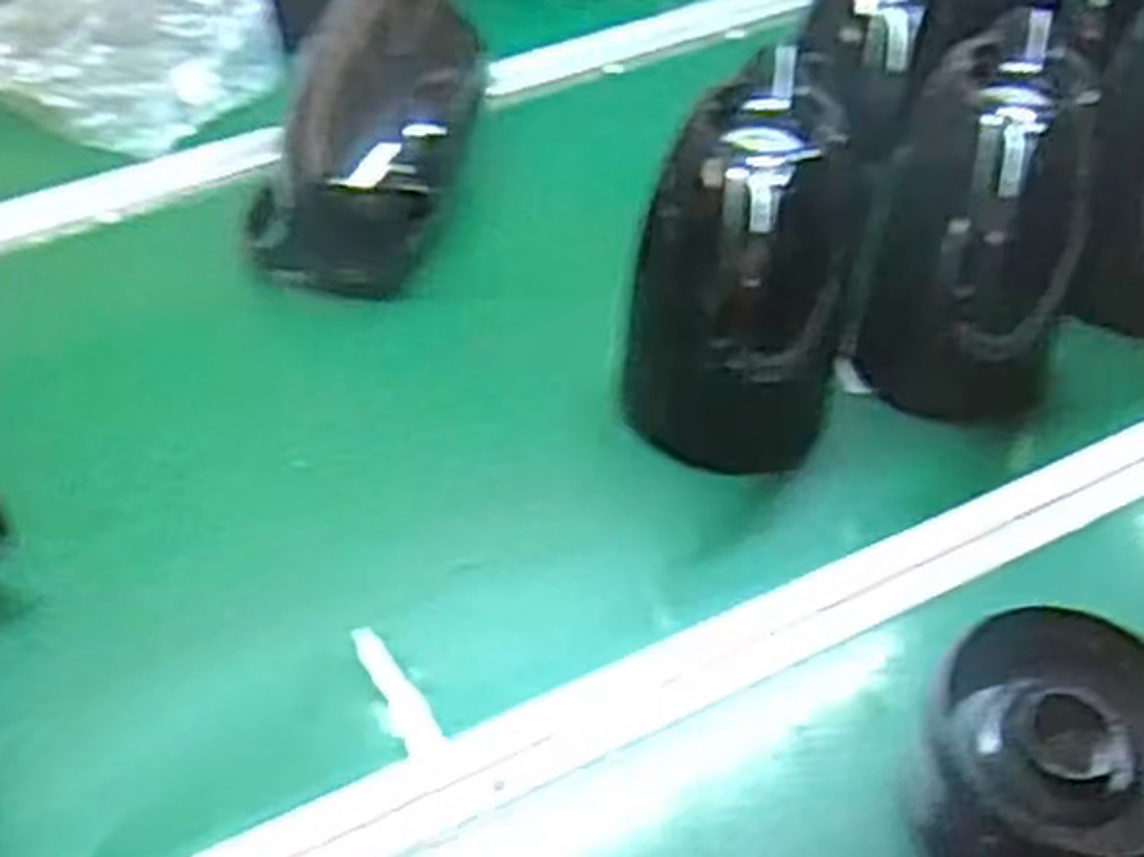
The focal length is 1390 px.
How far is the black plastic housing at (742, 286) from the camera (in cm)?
78.5
